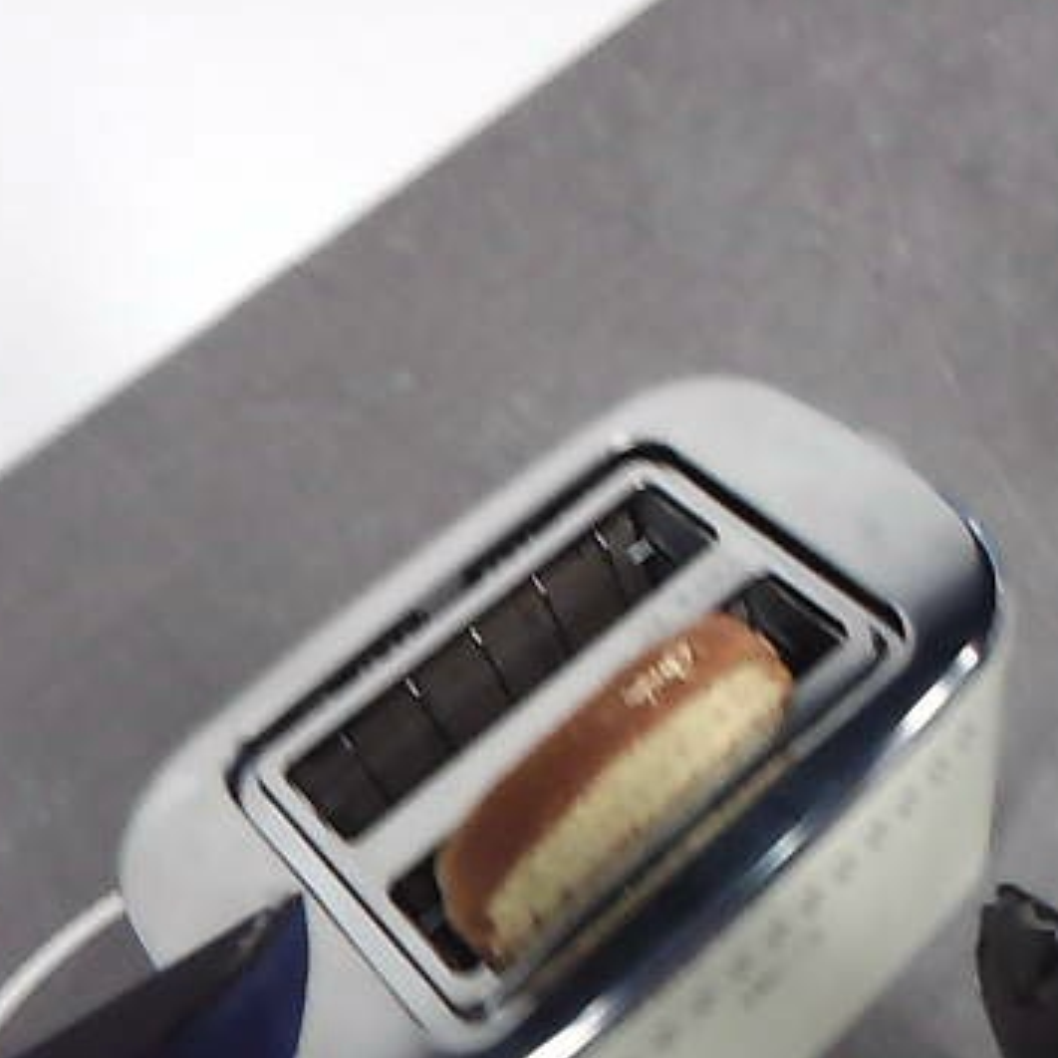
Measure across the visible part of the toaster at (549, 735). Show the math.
True size ≈ 22.1 cm
Opposite edges: (402, 563), (822, 1053)
Apparent size = √((822 - 402)² + (1053 - 563)²) = 645 px
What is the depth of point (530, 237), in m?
0.77
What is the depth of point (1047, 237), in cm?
70.0
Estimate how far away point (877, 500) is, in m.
0.40
